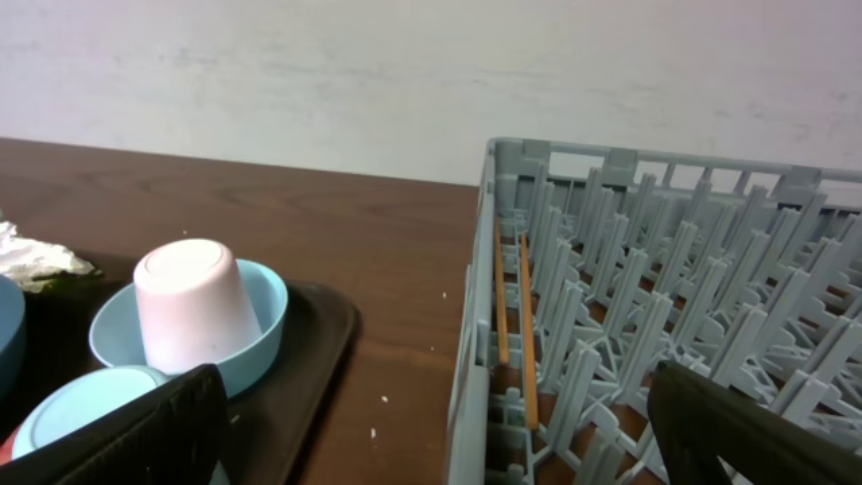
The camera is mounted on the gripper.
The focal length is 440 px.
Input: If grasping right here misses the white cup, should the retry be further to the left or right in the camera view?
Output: Left
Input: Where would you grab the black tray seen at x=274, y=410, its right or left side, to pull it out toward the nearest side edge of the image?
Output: Left
